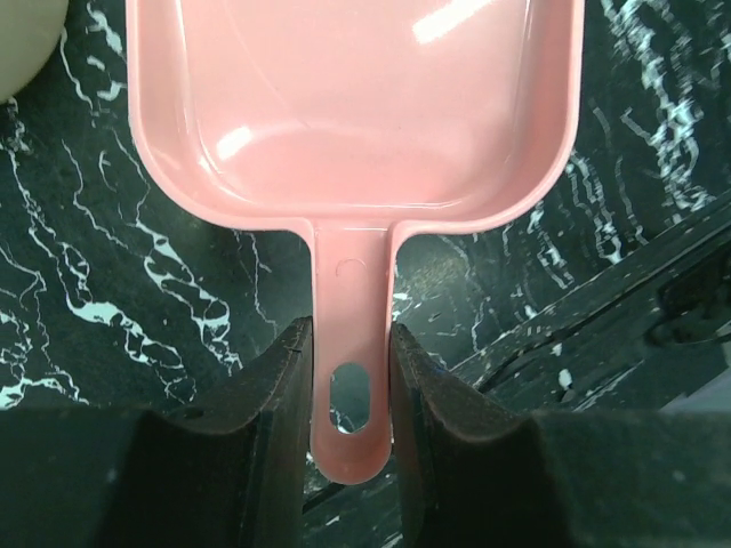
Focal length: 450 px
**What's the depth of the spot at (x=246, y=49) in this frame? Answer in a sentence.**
Judging by eye, the spot at (x=246, y=49) is 14.7 centimeters from the camera.

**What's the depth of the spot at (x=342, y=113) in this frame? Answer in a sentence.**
Judging by eye, the spot at (x=342, y=113) is 15.2 centimeters from the camera.

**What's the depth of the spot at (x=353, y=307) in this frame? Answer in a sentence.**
Judging by eye, the spot at (x=353, y=307) is 14.0 centimeters from the camera.

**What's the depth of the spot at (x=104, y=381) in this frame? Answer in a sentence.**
Judging by eye, the spot at (x=104, y=381) is 30.8 centimeters from the camera.

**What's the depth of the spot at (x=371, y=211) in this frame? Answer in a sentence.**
Judging by eye, the spot at (x=371, y=211) is 15.2 centimeters from the camera.

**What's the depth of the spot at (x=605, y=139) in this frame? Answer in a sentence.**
Judging by eye, the spot at (x=605, y=139) is 41.2 centimeters from the camera.

